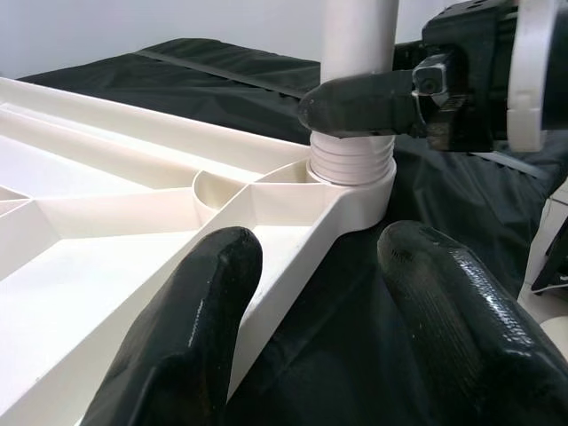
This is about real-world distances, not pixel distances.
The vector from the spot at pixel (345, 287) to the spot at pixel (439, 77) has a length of 0.110 m.
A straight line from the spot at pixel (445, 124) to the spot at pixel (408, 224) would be 0.067 m long.
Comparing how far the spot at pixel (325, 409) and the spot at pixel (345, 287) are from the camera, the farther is the spot at pixel (345, 287).
